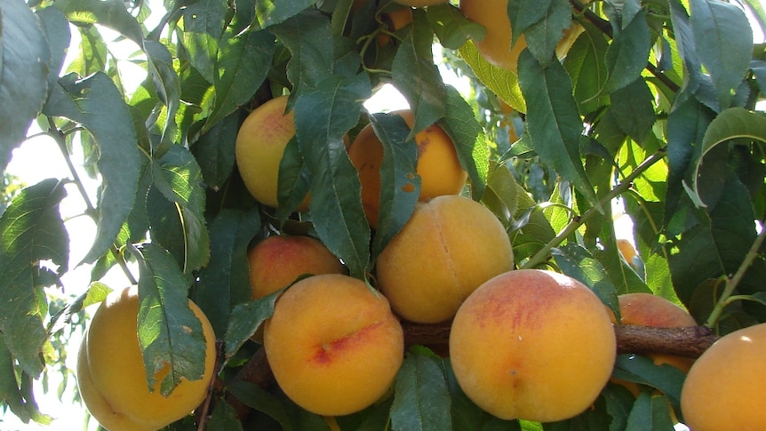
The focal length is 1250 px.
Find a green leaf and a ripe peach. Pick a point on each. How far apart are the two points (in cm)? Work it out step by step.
Green leaf: pixel (334, 166), depth ≈ 59.7 cm
Ripe peach: pixel (533, 346), depth ≈ 54.9 cm
Gap in the image plane ≈ 12.1 cm
Depth gap = 59.7 − 54.9 = 4.8 cm
Distance = √(gap in the image plane² + depth gap²) = √(12.1² + 4.8²) = 13.0 cm
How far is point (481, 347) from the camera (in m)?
0.562
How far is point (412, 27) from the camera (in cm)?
68.2
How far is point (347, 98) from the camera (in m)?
0.617
